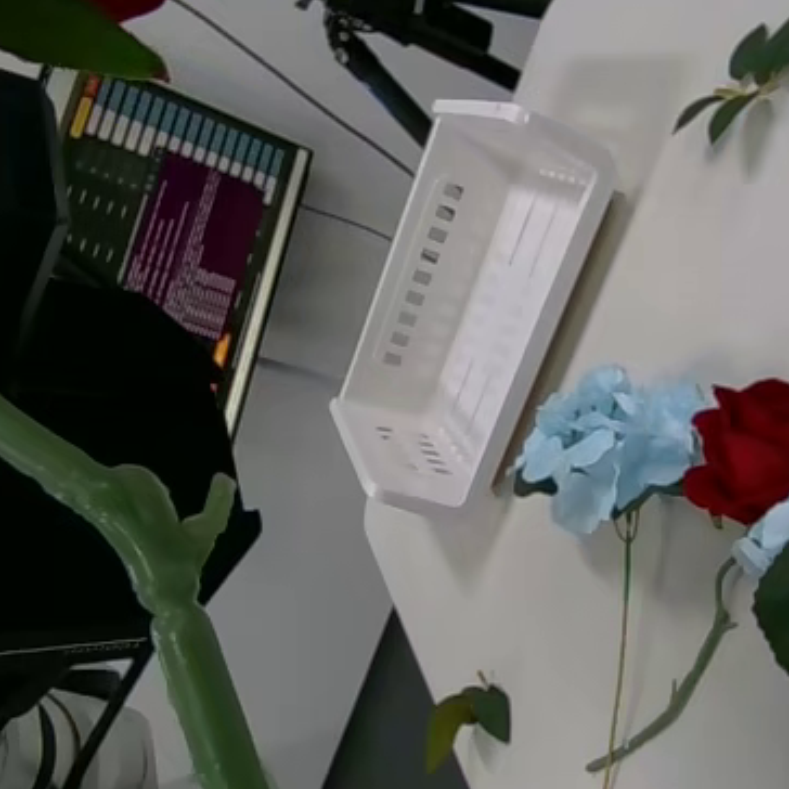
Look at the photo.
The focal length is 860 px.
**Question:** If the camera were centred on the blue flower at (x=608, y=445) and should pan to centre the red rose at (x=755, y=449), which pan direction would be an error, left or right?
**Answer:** left

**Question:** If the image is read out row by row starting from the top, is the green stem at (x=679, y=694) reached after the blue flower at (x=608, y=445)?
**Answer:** yes

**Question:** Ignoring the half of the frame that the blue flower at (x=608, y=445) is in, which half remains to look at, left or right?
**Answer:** left

